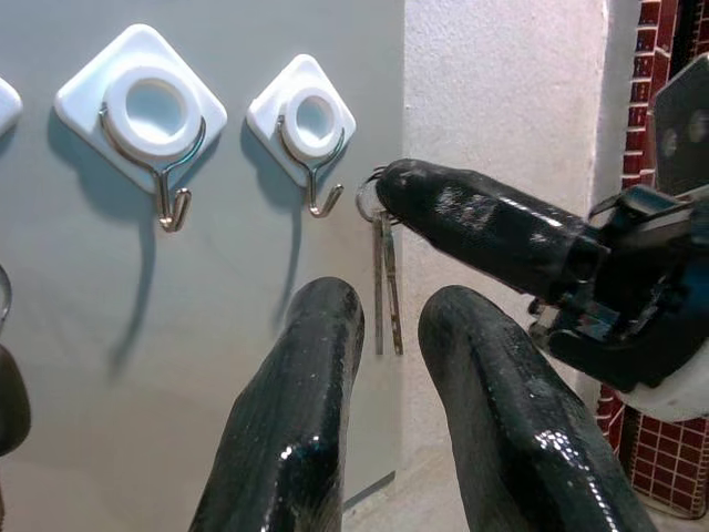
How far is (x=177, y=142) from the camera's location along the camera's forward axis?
0.490 ft

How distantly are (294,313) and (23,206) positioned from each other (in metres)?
0.101

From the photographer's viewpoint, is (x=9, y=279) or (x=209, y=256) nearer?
(x=9, y=279)

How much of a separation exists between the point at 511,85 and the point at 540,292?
0.706 ft

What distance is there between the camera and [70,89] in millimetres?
132

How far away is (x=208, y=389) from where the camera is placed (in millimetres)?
179

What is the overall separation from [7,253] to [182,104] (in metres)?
0.070

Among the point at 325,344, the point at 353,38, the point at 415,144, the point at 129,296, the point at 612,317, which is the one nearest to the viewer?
the point at 325,344

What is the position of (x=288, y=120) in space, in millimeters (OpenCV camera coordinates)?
(-27, -57, 176)

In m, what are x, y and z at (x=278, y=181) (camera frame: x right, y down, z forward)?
(-0.032, -0.035, 0.186)

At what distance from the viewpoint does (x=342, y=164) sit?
20.7cm

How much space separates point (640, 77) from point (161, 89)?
0.442 meters

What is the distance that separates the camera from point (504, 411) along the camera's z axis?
61mm

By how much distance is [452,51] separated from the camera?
0.837 feet

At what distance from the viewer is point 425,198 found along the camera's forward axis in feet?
0.474

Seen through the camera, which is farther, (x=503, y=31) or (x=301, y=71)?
(x=503, y=31)

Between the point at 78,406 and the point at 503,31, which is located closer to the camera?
the point at 78,406

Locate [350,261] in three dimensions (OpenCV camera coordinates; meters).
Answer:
(-0.003, -0.002, 0.218)

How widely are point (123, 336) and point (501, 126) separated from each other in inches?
10.18

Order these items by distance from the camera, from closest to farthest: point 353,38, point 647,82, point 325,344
point 325,344
point 353,38
point 647,82

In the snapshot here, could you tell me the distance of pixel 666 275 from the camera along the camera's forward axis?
0.118 metres

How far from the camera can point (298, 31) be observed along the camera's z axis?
0.182 meters

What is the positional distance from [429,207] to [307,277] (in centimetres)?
7.8
